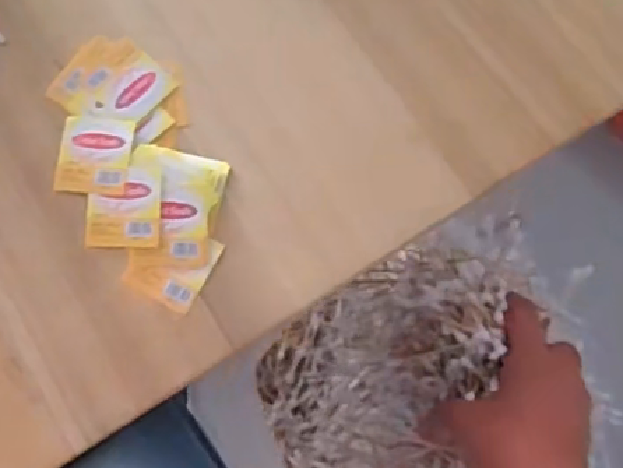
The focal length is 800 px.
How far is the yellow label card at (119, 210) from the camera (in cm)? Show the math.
Endpoints: (132, 164), (132, 249)
Real size ≈ 4.5 cm
Size in pixels = 249 − 164 = 85 px
Distance from the camera = focal length × real size ÷ size in pixels = 800 × 4.5 ÷ 85 = 42.4 cm
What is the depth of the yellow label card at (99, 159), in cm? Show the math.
Endpoints: (58, 154), (131, 154)
Real size ≈ 3.9 cm
Size in pixels = 131 − 58 = 73 px
Distance from the camera = focal length × real size ÷ size in pixels = 800 × 3.9 ÷ 73 = 42.7 cm
